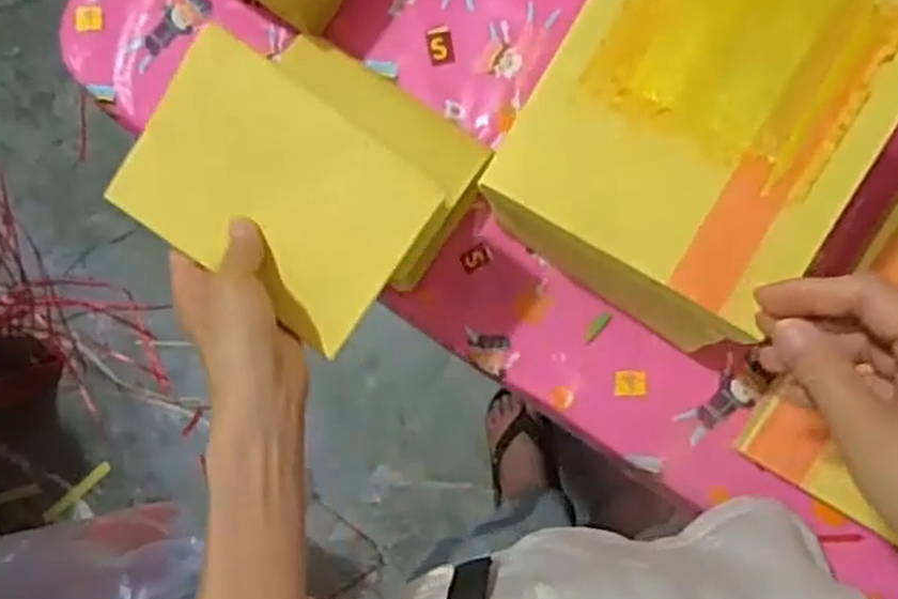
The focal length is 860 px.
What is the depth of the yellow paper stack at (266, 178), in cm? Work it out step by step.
Endpoints: (154, 109), (391, 277)
Actual size ≈ 16.3 cm
Apparent size = √((391 - 154)² + (277 - 109)²) = 291 px
Distance from the camera = focal length · actual size / apparent size = 860 · 16.3 / 291 = 48.2 cm
